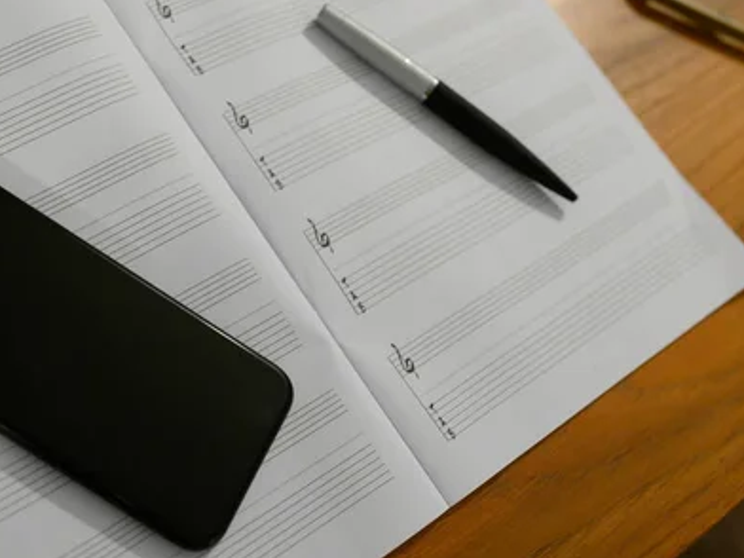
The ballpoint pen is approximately 1.2 centimetres in width.
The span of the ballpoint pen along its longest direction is 12.4 centimetres.
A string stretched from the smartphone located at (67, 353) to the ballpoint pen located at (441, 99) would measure 18.8 centimetres.
